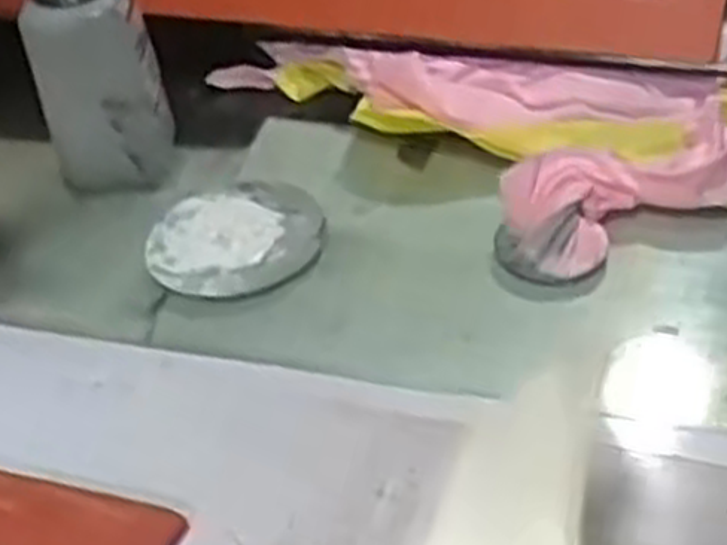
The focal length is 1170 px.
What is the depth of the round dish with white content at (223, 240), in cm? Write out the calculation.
Edge pixels: (145, 263), (325, 217)
Physical span ≈ 9.0 cm
Span in the image = √((325 − 145)² + (263 − 217)²) = 186 px
Distance = focal length × physical span ÷ span in the image = 1170 × 9.0 ÷ 186 = 56.6 cm
